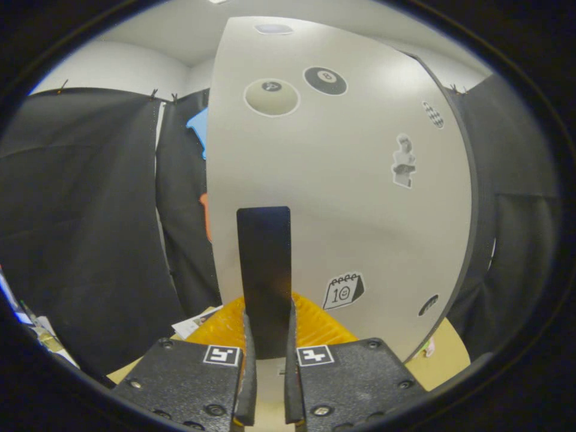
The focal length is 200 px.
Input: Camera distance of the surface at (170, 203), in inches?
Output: Roughly 33.6 inches
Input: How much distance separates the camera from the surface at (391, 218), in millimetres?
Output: Roughly 188 millimetres
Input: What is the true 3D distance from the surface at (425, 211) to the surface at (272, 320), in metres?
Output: Roughly 0.209 metres
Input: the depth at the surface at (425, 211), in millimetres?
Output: Roughly 192 millimetres
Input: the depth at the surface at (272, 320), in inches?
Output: Roughly 4.5 inches
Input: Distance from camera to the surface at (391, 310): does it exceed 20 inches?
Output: Nope
